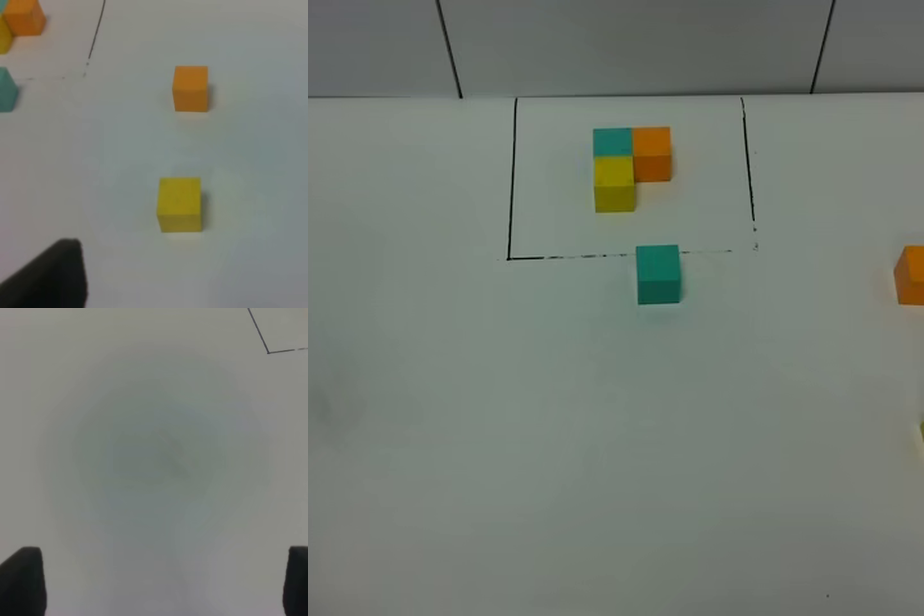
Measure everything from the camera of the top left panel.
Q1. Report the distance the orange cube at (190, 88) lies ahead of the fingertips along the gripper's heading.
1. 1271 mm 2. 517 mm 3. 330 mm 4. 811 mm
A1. 3

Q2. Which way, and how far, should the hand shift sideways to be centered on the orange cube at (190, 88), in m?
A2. 0.010 m to the left

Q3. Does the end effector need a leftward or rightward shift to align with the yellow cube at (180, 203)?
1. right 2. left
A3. 2

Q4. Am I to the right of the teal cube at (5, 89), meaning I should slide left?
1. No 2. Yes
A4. 2

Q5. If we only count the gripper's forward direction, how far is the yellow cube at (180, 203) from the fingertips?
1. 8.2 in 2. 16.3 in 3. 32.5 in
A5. 1

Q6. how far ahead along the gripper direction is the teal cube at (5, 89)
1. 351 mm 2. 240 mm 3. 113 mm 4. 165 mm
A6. 1

